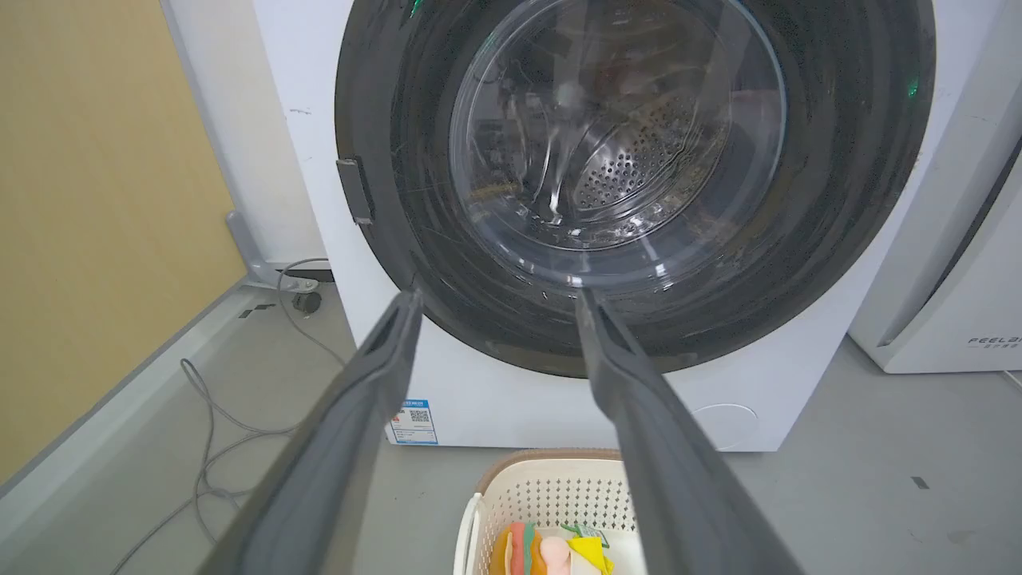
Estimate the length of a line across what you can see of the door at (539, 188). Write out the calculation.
True span ≈ 48.4 cm
Opposite edges: (343, 188), (902, 188)
Span in the image = 902 − 343 = 559 px
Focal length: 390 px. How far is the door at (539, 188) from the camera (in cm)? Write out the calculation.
Depth = focal length × true span / span in the image = 390 × 48.4 / 559 = 33.8 cm
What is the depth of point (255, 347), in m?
0.910
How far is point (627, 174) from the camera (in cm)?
41.8
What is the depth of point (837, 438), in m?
0.624
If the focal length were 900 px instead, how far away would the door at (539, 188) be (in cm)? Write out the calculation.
Depth = focal length × true span / span in the image = 900 × 48.4 / 559 = 77.9 cm
